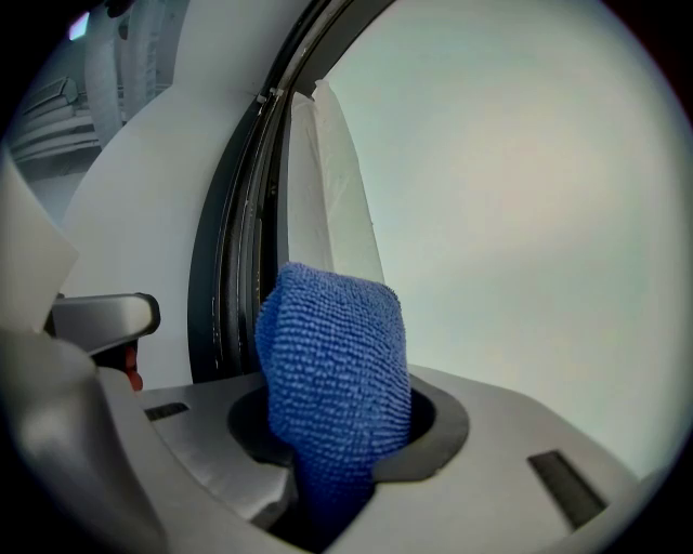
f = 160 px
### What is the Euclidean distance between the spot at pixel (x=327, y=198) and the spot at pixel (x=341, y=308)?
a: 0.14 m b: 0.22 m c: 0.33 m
a

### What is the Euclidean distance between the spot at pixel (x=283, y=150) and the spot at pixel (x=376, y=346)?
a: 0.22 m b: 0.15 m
a

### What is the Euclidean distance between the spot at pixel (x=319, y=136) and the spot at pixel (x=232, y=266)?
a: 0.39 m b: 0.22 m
b

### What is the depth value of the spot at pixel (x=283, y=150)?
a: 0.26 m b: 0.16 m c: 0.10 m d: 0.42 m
b

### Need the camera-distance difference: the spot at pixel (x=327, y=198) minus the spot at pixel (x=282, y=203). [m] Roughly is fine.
0.02 m.

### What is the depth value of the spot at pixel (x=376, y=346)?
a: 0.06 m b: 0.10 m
a

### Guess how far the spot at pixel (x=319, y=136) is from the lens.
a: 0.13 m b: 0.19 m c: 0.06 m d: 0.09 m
b

